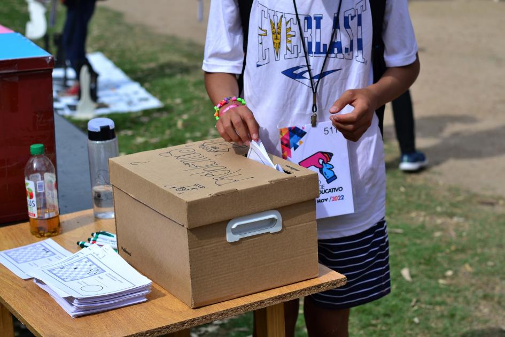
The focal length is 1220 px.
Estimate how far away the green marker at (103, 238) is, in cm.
278.8
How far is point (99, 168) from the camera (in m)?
2.97
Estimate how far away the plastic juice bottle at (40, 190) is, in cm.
284.5
